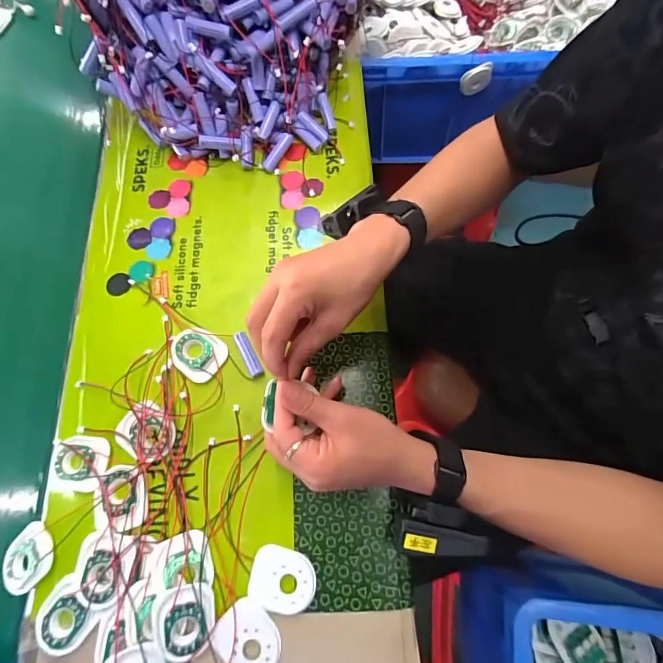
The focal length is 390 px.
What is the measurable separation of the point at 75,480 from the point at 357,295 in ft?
1.072

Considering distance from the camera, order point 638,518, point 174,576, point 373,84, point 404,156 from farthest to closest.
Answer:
point 404,156
point 373,84
point 174,576
point 638,518

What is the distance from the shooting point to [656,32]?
238mm

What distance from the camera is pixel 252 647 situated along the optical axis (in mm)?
351

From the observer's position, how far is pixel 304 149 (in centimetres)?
48.9

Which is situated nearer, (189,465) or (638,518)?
(638,518)

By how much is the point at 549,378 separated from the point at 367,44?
23.43 inches

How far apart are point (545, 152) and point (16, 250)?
1044mm

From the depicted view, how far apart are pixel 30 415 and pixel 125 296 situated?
0.688m

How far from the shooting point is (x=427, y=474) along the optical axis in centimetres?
33.2

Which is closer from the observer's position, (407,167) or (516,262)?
(516,262)

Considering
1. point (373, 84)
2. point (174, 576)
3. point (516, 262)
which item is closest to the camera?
point (174, 576)

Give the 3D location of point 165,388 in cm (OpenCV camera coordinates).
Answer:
(-17.2, 5.6, 40.9)

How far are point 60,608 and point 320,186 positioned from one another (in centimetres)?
49.3

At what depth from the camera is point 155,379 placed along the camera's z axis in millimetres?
406

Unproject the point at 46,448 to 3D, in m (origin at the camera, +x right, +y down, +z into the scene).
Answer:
(-0.652, 0.264, 0.911)

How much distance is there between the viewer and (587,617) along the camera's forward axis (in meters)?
0.370

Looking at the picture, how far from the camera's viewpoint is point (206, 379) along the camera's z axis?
0.409 metres

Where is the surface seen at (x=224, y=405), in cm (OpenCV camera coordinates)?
(-10.8, 7.3, 40.2)

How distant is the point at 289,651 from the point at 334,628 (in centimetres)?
4.1

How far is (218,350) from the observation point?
41.7 cm

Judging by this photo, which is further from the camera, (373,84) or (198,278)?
(373,84)

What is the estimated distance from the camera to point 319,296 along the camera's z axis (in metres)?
0.304
